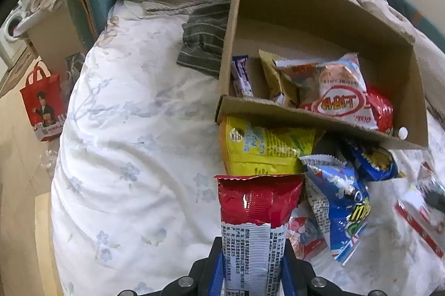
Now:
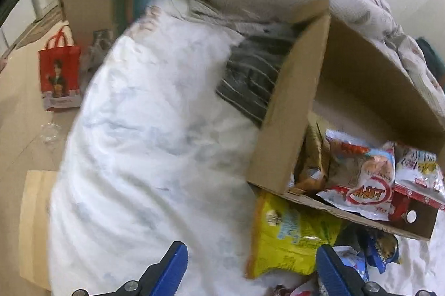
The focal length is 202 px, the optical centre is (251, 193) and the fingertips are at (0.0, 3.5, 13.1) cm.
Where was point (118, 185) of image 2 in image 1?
[102, 152]
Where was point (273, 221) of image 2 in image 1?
[236, 138]
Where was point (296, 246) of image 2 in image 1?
[265, 156]
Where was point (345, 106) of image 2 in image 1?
[298, 42]
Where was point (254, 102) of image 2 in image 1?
[209, 59]
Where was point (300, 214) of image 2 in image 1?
[264, 129]
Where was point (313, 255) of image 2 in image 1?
[288, 165]
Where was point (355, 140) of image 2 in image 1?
[309, 62]
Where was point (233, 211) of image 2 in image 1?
[205, 148]
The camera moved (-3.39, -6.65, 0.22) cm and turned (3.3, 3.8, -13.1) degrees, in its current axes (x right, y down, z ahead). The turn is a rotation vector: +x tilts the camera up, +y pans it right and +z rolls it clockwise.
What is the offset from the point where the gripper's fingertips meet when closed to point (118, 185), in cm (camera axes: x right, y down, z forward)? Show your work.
Same point in image 1: (102, 152)
Lens distortion: too large to triangulate
Estimated depth ≈ 17.3 cm
Right of the camera ≈ -13.4 cm
Down from the camera ≈ -0.7 cm
From the fingertips = (right, down, depth) - fingertips = (-13.4, -0.7, 17.3) - (0.0, 3.5, 13.1) = (-13.4, -4.2, 4.2) cm
Between the fingers? no
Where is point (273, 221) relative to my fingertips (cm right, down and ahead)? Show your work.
Same point in image 1: (236, 138)
Lens distortion: small
Corrected for the turn = (236, 138) rotated by (-3.3, -3.8, 13.1) degrees = (234, 147)
Disparity in y = 147 - 221 = -74 px
Pixels from centre = 147 - 193 = -46 px
Depth = (focal length × move down - pixels from centre × move ahead) / disparity = (202 × (-6.65) - (-46) × 0.22) / (-74) = (-1343.3 - (-10.12)) / (-74) = -1333.18 / (-74) = 18.0 cm
Right of the camera = (x - centre x) × depth / focal length = (273 - 251) × 18.0 / 202 = 2.0 cm
Down from the camera = (y - centre y) × depth / focal length = (221 - 193) × 18.0 / 202 = 2.5 cm
From the fingertips = (right, down, depth) - fingertips = (2.0, 2.5, 18.0) - (0.0, 3.5, 13.1) = (2.0, -1.0, 4.9) cm
Between the fingers? no
